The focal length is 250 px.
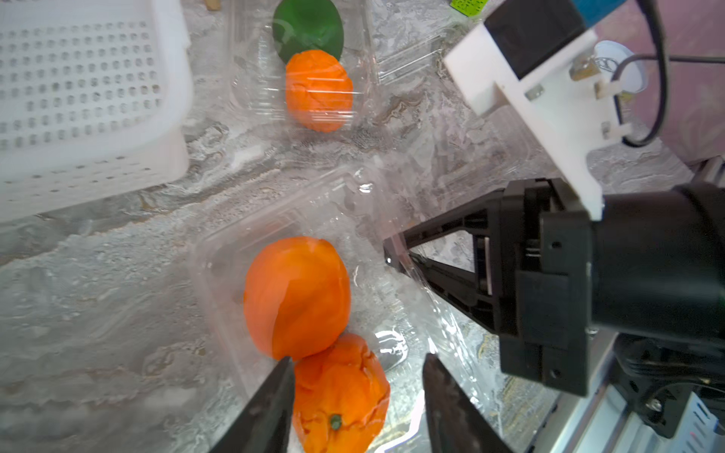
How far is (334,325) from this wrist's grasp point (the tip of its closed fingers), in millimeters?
70

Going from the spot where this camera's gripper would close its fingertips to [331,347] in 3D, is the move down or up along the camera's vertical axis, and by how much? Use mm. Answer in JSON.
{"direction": "down", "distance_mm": 25}

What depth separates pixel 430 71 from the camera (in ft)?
1.091

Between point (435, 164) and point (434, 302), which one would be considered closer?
point (434, 302)

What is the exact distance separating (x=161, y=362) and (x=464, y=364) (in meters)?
0.253

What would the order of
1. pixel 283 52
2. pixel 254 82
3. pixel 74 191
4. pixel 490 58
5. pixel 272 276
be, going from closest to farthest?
pixel 490 58
pixel 272 276
pixel 74 191
pixel 283 52
pixel 254 82

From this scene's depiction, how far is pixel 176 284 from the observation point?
0.688ft

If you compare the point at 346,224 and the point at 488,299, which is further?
the point at 346,224

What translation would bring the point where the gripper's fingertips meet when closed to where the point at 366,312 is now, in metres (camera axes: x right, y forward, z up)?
(0.006, 0.137, -0.026)

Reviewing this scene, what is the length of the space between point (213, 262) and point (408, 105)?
26.4 centimetres

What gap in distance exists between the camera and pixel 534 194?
0.388ft

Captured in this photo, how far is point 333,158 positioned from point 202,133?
0.130 m

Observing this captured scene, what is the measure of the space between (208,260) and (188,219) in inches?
1.58

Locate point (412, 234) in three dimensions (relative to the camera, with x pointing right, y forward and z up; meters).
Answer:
(0.033, 0.159, -0.007)

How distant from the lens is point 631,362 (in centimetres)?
25.1

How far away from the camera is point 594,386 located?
0.254m

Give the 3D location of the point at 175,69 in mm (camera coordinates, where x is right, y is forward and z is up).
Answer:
(-108, 148, 84)

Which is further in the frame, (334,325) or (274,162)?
(274,162)

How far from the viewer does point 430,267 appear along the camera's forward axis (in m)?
0.164

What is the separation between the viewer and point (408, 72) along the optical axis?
324 millimetres

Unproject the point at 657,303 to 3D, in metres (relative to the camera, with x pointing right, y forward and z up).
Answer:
(0.102, 0.087, -0.026)

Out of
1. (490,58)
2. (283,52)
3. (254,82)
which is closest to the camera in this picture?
(490,58)

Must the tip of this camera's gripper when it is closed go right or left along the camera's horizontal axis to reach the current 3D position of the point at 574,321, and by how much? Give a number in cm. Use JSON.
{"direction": "right", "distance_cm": 7.2}

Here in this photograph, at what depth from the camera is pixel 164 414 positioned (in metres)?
0.185

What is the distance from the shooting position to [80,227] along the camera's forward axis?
0.682 feet

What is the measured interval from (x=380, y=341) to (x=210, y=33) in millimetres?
356

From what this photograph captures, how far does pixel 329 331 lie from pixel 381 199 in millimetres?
144
